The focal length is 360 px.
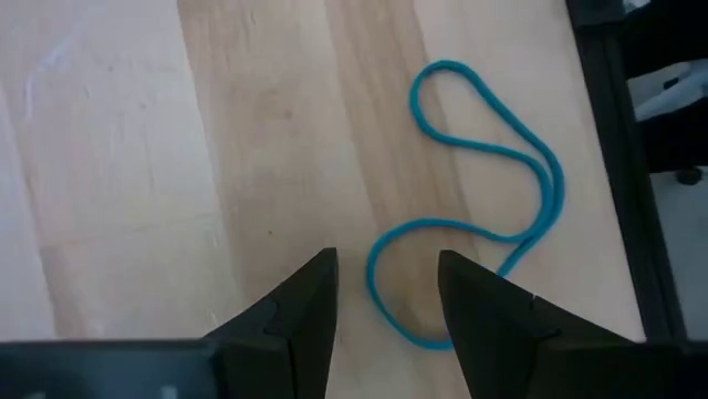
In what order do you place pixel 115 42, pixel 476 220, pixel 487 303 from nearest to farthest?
1. pixel 487 303
2. pixel 115 42
3. pixel 476 220

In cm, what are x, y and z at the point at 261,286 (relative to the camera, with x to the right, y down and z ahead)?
(-2.7, 2.4, 10.2)

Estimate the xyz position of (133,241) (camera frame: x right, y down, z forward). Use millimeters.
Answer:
(-60, 10, 95)

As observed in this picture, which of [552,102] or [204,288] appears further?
[552,102]

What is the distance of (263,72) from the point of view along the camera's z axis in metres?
0.11

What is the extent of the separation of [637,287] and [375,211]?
0.11 m

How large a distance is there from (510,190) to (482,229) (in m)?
0.02

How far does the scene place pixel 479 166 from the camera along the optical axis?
0.396ft

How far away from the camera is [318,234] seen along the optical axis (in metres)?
0.11

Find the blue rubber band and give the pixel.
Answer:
[476,228]

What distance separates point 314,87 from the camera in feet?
0.36

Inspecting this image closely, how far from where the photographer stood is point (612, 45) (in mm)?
136

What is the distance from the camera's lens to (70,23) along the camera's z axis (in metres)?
0.09

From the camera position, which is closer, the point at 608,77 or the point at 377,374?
the point at 377,374

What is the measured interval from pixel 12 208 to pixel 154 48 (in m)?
0.06

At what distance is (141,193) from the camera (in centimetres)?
9.6

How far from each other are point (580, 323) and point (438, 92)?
8.1 cm

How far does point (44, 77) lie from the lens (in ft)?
0.30
